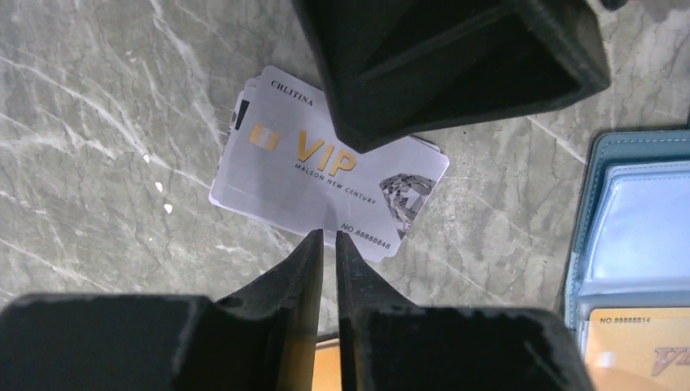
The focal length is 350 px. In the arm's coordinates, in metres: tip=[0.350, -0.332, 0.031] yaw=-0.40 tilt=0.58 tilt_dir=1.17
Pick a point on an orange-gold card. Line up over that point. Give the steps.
Orange-gold card: pixel (644, 347)
Going straight down, the gripper lands at: (331, 226)
Offset right in the picture ≈ 0.157 m
Offset up in the picture ≈ -0.062 m
Picture right, in the arm's axes = (cos(yaw), sin(yaw)) = (cos(-0.40), sin(-0.40)) = (0.921, -0.389)
Picture up, in the arm's axes = (-sin(yaw), cos(yaw)) = (0.389, 0.921)
Move = offset right · picture right + offset up · picture up = 0.157 · (0.921, -0.389) + (-0.062) · (0.389, 0.921) = (0.120, -0.118) m
Goal = tip + move = (0.350, -0.332) + (0.120, -0.118) = (0.470, -0.450) m
Distance to move = √(0.120² + (-0.118)²) = 0.168 m
Lined up before moving (within 0.02 m)? 0.168 ≥ 0.02, so no
